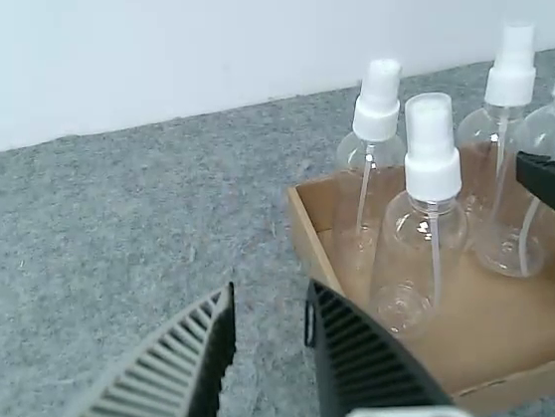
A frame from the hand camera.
**Question:** What's the depth to the white wall near [166, 40], in m? Round it. Tell me briefly. Don't guess: give "unknown" if it isn't shown.
**Answer:** That's 0.49 m.

